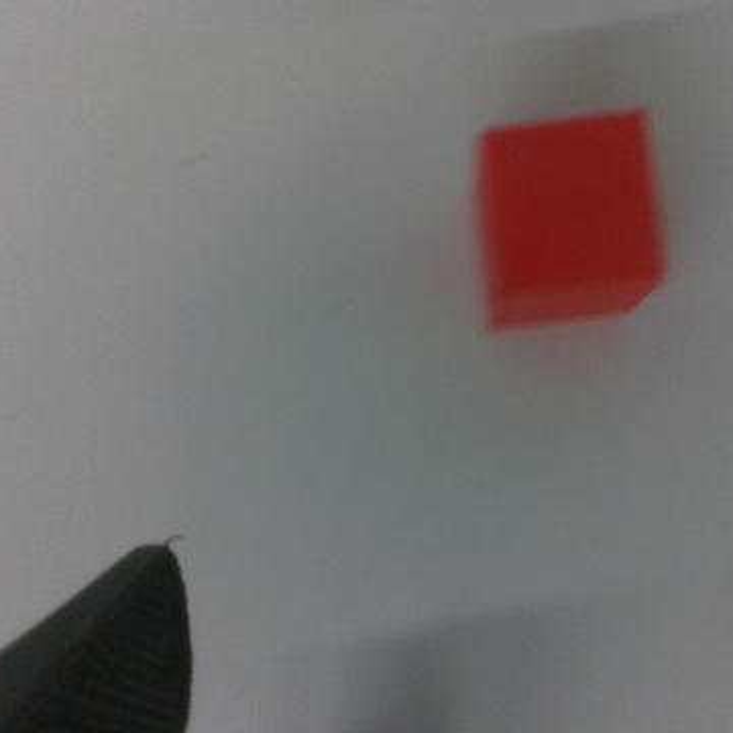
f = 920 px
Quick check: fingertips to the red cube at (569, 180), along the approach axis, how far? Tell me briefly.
Around 163 millimetres to go.

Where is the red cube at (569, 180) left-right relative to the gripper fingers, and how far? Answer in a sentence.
My estimate is 33 millimetres right.

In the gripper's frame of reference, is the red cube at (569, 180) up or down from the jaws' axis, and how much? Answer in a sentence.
Move 28 millimetres up.

